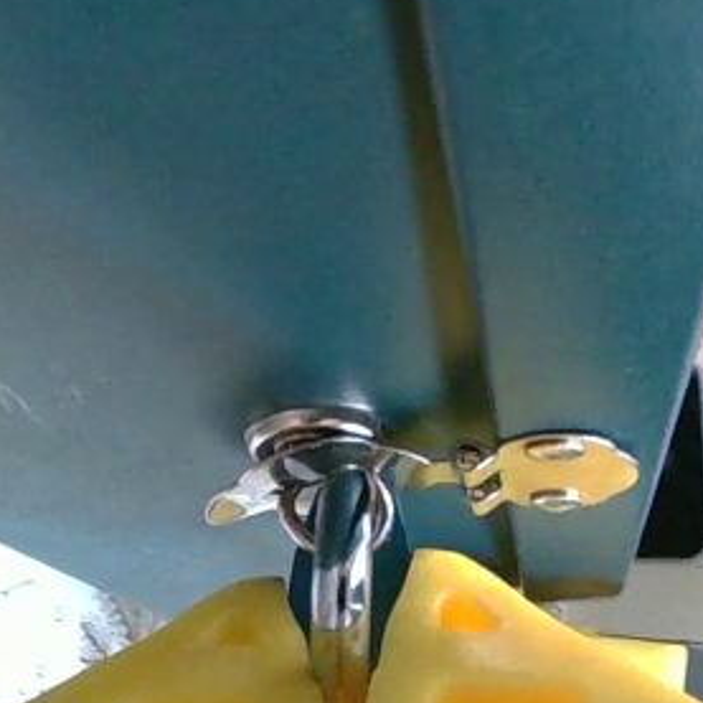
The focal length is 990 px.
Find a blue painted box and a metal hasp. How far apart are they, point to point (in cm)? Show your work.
Blue painted box: pixel (11, 39), depth ~ 4.9 cm
Metal hasp: pixel (557, 470), depth ~ 8.7 cm
Difference across the image ~ 4.7 cm
Depth difference = 8.7 - 4.9 = 3.8 cm
Total distance = sqrt(difference across the image**2 + depth difference**2) = sqrt(4.7**2 + 3.8**2) = 6.0 cm
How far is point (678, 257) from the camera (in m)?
0.061
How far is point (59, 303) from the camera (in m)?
0.073
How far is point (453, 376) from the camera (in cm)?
7.6
